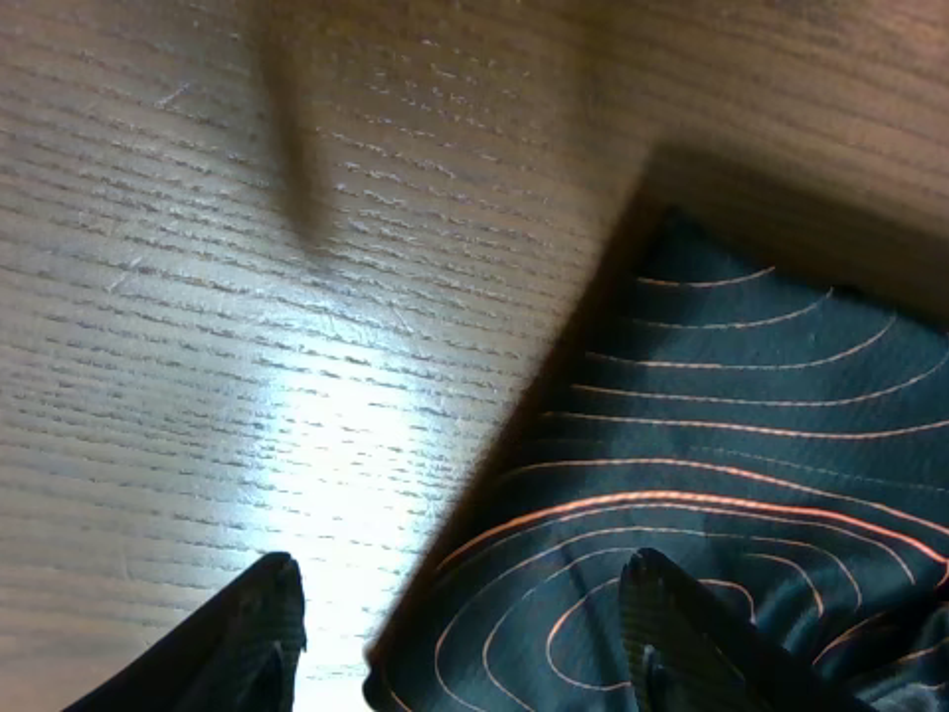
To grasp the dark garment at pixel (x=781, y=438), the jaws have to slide right.
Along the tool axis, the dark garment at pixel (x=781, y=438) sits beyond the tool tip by 0.061 m.
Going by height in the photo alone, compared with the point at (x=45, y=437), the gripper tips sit lower.
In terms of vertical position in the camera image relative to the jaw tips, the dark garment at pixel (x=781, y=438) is further up.
